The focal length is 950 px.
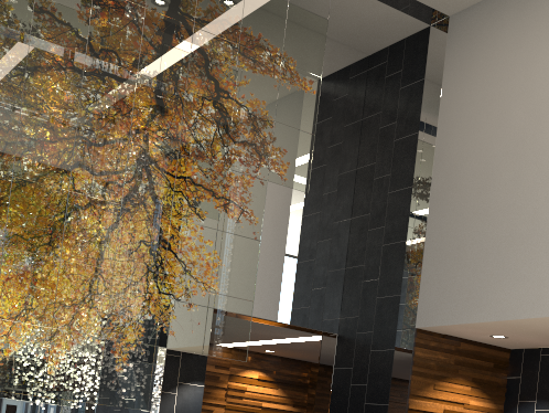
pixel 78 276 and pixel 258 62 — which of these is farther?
pixel 258 62

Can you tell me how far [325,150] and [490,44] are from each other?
85.8 inches

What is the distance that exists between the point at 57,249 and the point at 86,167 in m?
0.73

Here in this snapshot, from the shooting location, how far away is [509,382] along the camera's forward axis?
383 inches

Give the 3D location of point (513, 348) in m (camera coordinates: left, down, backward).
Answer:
(-2.50, 1.44, -9.78)

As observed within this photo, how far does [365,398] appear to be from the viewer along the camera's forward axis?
9.70 m

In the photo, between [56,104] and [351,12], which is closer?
[56,104]

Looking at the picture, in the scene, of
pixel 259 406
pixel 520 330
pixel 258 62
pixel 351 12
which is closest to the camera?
pixel 520 330

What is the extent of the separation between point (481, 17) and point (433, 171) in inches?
58.5

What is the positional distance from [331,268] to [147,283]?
2.72 m

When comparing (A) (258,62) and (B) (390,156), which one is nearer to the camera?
(A) (258,62)

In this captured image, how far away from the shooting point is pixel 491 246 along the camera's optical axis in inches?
339

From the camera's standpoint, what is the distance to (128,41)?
343 inches

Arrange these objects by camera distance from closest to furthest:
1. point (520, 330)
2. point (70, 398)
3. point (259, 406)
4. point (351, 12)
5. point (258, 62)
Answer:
point (70, 398) → point (520, 330) → point (258, 62) → point (351, 12) → point (259, 406)

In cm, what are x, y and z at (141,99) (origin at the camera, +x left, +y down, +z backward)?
(111, -86, -868)

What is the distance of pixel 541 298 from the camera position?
7896 millimetres

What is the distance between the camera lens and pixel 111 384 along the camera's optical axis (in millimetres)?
8076

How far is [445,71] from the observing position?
32.5 ft

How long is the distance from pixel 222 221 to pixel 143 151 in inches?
35.5

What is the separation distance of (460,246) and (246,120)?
89.8 inches

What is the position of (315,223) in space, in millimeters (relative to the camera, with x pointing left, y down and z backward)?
(-447, 188, -10505)

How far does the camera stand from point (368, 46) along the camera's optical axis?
11.0 m

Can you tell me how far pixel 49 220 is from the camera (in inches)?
318
